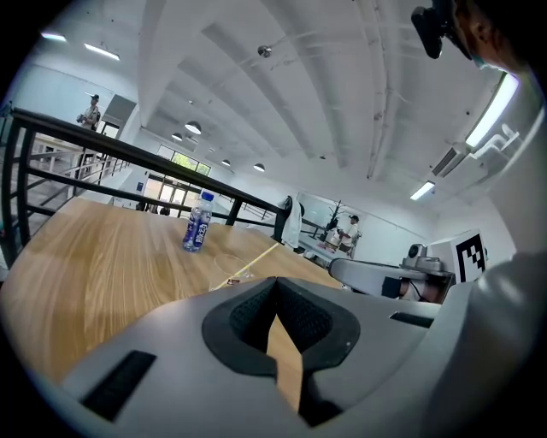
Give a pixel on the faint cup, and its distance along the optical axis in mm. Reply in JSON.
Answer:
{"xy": [229, 266], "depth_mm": 313}

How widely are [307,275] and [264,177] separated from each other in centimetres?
598.8

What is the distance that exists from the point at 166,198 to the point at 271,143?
5.645 m

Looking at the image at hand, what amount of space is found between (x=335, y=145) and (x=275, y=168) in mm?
2977

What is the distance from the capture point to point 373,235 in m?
4.124

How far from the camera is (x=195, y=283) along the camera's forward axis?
279 millimetres

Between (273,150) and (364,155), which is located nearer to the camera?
(364,155)

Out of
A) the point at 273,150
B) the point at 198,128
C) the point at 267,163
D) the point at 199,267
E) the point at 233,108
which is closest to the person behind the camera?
the point at 199,267

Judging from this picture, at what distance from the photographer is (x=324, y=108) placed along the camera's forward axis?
7.810ft

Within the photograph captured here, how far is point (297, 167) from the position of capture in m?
5.432

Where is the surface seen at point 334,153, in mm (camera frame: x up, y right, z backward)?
(2277, 2170, -4132)

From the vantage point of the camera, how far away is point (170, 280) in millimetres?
244

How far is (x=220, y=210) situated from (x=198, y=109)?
468.6 cm

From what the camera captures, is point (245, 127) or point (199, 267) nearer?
point (199, 267)

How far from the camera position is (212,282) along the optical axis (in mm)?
283

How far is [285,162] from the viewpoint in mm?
5686

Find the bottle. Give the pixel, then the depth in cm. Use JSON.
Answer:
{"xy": [198, 222], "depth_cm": 38.0}

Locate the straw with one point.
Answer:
(256, 257)

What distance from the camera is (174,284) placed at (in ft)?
0.789

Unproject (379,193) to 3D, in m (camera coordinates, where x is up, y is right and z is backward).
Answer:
(0.864, 3.933, -4.036)
